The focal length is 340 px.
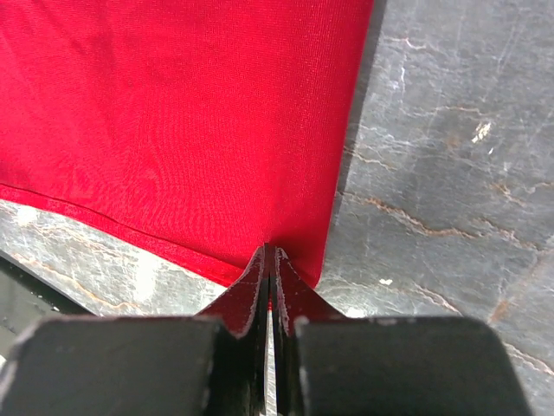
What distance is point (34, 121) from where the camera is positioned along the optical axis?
0.187m

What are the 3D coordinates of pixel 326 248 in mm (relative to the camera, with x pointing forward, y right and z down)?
(143, 22, 17)

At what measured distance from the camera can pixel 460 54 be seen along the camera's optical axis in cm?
10.1

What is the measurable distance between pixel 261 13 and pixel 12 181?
0.631ft

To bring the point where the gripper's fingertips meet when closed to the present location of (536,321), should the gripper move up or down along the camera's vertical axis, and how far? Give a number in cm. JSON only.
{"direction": "down", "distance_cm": 2.0}

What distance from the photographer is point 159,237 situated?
7.13 inches

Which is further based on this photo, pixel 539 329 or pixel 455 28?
pixel 539 329

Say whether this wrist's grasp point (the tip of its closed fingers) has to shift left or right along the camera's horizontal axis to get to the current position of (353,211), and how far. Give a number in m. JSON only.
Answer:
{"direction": "right", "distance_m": 0.032}

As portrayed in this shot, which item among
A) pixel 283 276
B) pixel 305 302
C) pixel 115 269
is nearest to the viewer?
pixel 305 302

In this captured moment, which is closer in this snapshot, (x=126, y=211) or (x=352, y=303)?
(x=352, y=303)

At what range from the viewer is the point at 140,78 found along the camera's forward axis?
0.150m

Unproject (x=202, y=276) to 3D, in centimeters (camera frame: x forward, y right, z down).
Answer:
(17.9, -3.8, 3.6)

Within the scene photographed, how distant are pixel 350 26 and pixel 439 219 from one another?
73 millimetres

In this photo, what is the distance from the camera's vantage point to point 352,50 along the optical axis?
111 millimetres

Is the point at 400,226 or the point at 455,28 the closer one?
the point at 455,28

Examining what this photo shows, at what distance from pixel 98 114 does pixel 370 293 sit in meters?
0.155

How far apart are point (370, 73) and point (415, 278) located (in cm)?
7.9

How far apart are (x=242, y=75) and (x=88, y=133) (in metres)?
0.096

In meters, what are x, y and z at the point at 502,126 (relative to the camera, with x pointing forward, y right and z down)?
(0.103, 0.070, -0.025)

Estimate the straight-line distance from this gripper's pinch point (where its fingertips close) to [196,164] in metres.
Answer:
0.054

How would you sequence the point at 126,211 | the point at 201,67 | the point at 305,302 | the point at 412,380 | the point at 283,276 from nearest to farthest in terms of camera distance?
the point at 412,380
the point at 305,302
the point at 283,276
the point at 201,67
the point at 126,211

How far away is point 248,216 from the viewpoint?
0.153m

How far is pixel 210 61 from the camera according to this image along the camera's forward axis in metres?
0.134

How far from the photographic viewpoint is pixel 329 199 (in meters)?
0.134

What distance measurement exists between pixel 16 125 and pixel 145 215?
9.7 centimetres

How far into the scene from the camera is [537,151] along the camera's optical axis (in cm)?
10.2

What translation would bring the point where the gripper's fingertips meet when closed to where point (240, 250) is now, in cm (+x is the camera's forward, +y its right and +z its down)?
(1.2, -1.5, -0.1)
